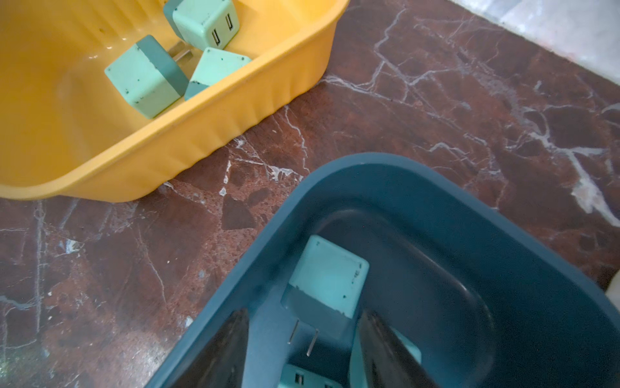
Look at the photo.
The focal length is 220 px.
Q: From the gripper's fingertips, what is the position of the teal-blue plug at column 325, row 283, in cm? Axes: x right, y down, z forward.
A: 1.3, -0.2, 3.3
